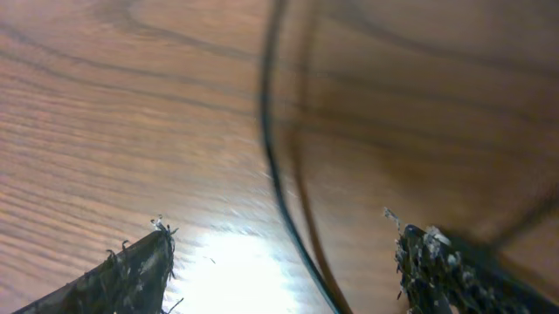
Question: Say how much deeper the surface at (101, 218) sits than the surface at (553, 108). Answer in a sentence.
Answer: Along the optical axis, the surface at (101, 218) is offset behind the surface at (553, 108) by 2.0 inches.

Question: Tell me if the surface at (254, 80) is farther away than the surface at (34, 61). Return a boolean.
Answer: false

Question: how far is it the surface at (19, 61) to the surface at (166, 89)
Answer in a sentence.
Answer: The surface at (19, 61) and the surface at (166, 89) sit about 4.4 inches from each other.

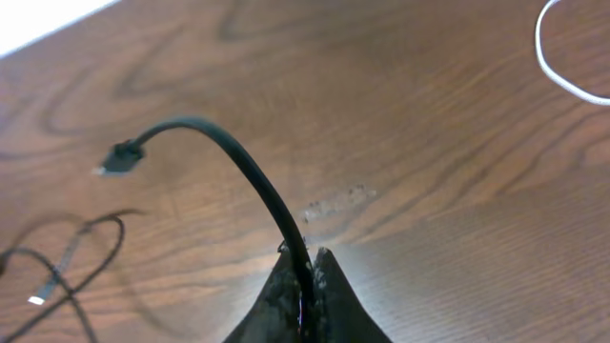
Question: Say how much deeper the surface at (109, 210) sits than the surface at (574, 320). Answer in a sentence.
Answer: Along the optical axis, the surface at (109, 210) is offset behind the surface at (574, 320) by 2.7 inches.

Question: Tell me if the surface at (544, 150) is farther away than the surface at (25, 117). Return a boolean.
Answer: false

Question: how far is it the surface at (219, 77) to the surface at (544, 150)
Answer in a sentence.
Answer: The surface at (219, 77) and the surface at (544, 150) sit about 13.0 inches from each other.

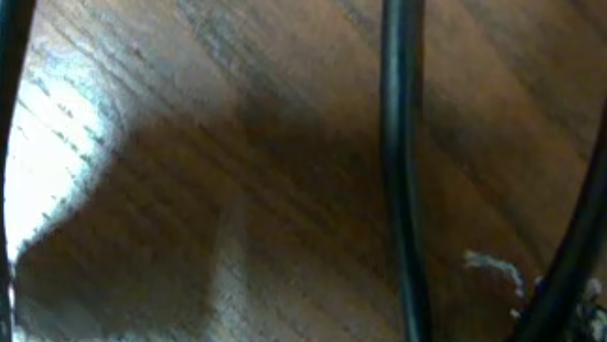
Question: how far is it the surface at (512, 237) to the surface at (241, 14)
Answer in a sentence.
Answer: The surface at (512, 237) and the surface at (241, 14) sit about 2.1 inches from each other.

